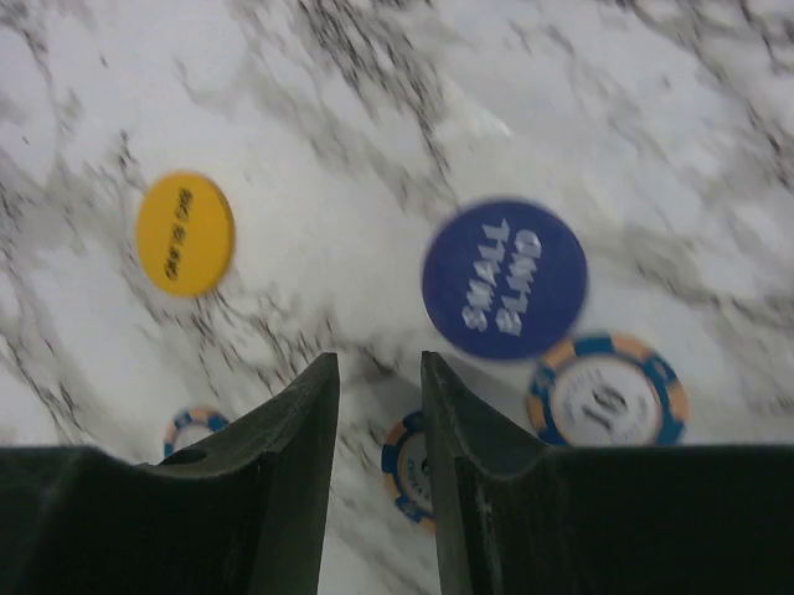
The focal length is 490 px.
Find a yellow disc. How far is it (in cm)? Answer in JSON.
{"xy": [186, 223], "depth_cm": 18.3}
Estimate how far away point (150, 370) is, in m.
0.200
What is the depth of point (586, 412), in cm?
13.5
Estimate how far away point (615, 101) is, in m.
0.127
